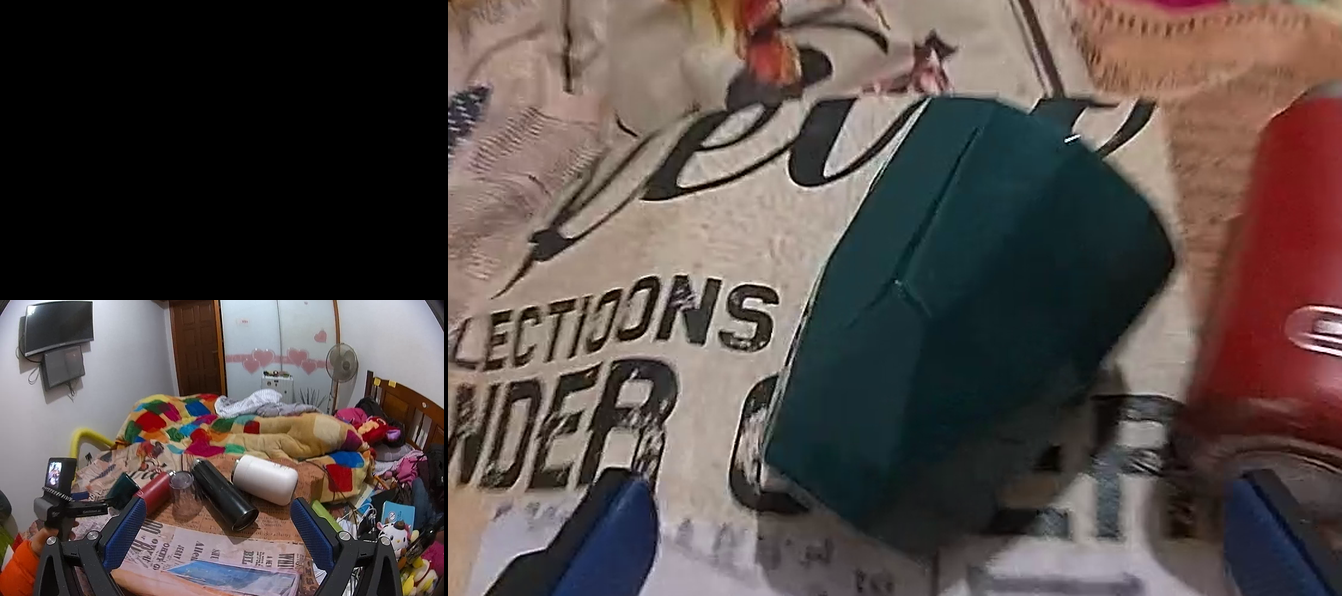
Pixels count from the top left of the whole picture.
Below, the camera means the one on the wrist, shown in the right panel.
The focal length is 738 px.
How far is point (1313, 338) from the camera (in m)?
0.138
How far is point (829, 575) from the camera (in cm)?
16.6
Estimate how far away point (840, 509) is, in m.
0.135
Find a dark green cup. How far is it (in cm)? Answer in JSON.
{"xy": [967, 302], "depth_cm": 13.7}
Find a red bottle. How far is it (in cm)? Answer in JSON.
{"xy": [1321, 295], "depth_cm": 14.4}
